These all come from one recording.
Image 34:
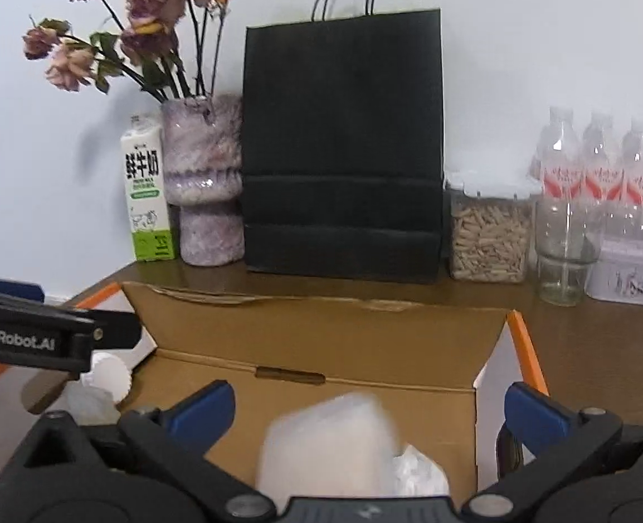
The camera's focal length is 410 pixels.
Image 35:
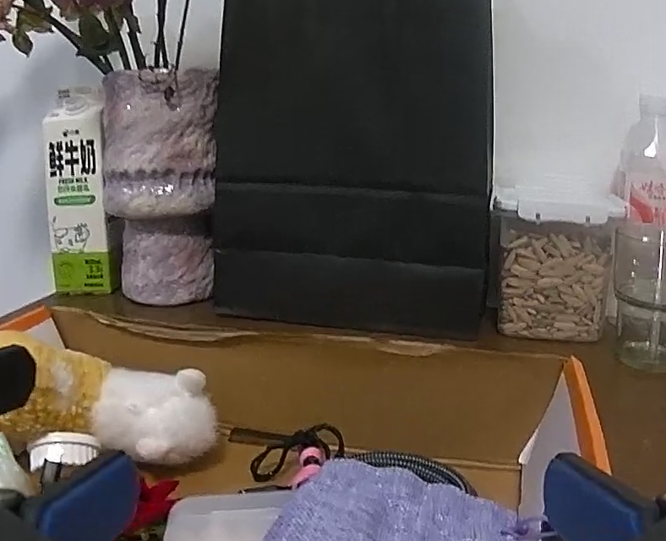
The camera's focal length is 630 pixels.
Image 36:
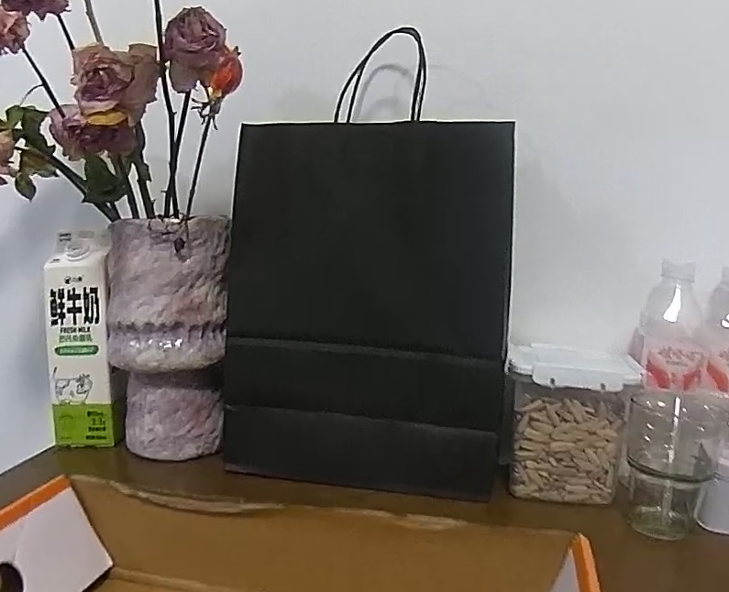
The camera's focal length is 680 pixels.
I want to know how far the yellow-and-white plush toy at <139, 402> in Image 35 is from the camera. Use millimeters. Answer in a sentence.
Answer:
The depth is 316 mm.
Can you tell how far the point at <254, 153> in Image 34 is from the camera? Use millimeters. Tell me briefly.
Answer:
Maybe 522 mm.
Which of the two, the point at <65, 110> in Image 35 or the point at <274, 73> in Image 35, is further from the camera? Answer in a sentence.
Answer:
The point at <65, 110> in Image 35 is the more distant one.
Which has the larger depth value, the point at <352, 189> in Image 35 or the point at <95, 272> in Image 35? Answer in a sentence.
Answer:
The point at <95, 272> in Image 35 is the more distant one.
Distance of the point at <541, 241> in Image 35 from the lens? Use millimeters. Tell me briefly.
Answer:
Roughly 519 mm.
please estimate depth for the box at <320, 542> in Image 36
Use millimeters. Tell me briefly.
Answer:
Approximately 379 mm.
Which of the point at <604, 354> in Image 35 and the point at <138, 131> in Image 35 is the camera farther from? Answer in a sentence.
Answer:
I'd go with the point at <138, 131> in Image 35.
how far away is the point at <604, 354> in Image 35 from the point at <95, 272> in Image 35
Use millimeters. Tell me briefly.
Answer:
538 mm or so.
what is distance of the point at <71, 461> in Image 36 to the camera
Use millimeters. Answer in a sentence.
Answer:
That's 656 mm.
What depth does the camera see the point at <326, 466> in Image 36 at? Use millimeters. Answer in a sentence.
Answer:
The camera is 610 mm from the point at <326, 466> in Image 36.
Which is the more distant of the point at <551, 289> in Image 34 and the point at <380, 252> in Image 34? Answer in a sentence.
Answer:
The point at <380, 252> in Image 34 is the more distant one.
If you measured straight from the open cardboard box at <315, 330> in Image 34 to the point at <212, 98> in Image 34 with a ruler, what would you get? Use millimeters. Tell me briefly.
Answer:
Roughly 367 mm.
